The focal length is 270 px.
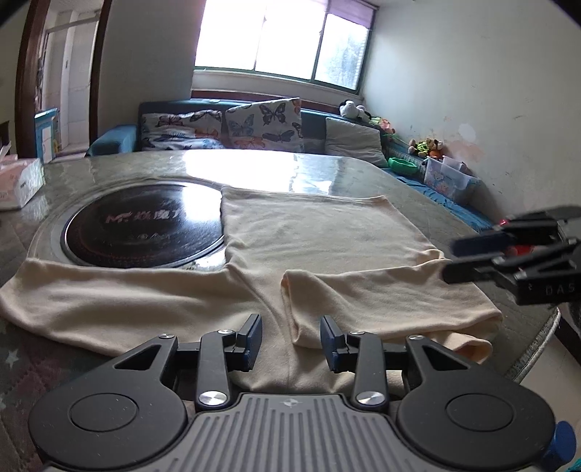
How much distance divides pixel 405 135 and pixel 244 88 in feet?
5.702

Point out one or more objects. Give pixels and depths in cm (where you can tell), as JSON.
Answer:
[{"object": "round stone table", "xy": [363, 171], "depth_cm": 67.3}, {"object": "dark inset hob", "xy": [145, 225], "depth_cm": 29.4}, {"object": "tissue box", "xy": [20, 180]}, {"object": "clear storage tub", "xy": [449, 178]}]

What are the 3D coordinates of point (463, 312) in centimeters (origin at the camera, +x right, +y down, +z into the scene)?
(17.3, 5.7, 23.1)

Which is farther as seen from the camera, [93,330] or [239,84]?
[239,84]

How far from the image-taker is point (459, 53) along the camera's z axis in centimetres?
156.5

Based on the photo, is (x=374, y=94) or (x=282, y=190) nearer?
(x=282, y=190)

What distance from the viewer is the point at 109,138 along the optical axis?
110.8 cm

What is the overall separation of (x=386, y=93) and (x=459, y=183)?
1537mm

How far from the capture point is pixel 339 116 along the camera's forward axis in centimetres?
235.5

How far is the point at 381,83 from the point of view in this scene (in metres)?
2.562

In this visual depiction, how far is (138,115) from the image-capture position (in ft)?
5.102

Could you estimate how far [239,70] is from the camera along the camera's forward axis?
2.321 meters

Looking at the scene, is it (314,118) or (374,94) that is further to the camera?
(374,94)

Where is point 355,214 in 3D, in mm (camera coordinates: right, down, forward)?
(94, -62, 393)

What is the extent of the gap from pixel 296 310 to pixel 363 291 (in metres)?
0.071

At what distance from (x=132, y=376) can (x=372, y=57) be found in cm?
367.3

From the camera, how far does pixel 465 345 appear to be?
6.87 inches

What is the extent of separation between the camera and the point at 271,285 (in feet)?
0.746
